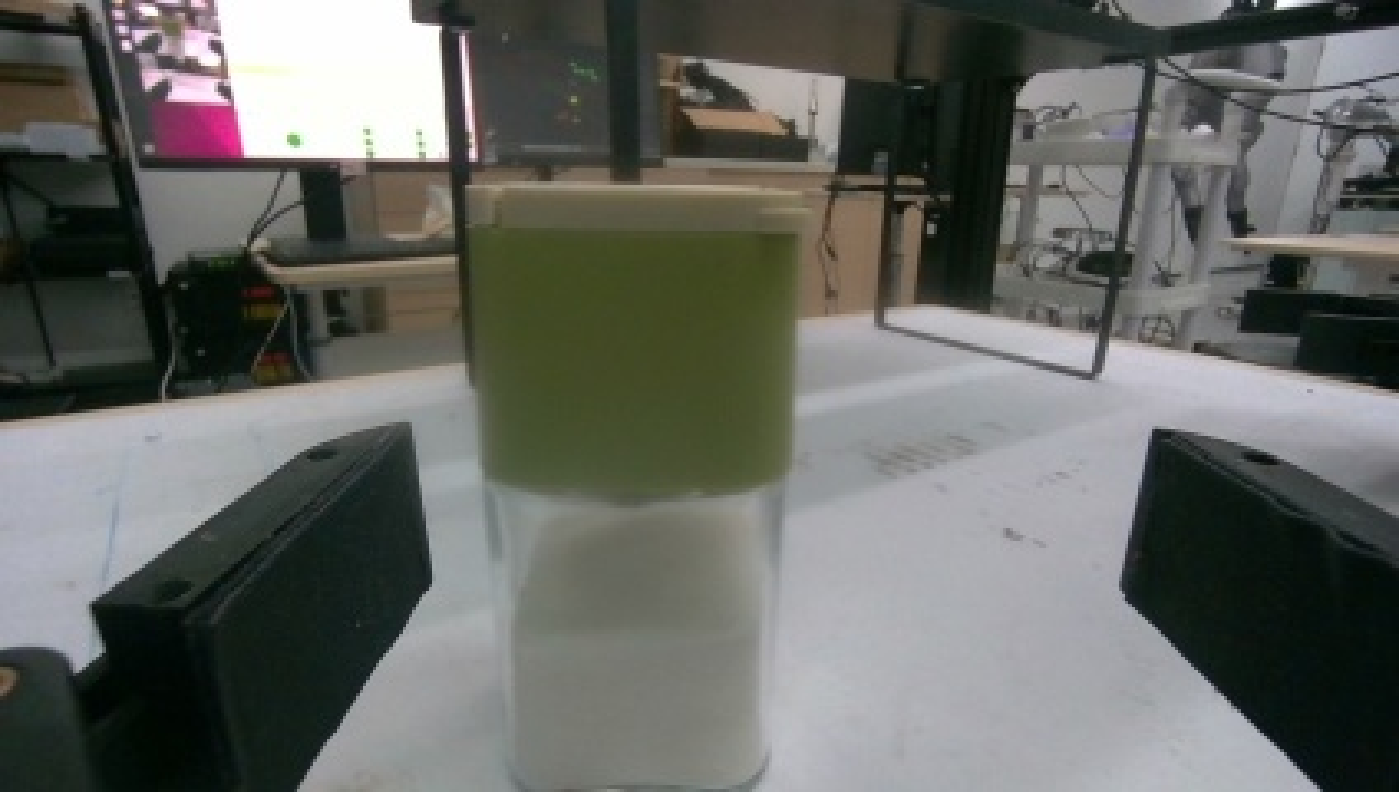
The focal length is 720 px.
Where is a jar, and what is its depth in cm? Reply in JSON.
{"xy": [638, 480], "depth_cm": 12.7}
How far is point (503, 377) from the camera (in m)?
0.12
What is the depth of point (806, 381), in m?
0.46
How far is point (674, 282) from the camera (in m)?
0.12
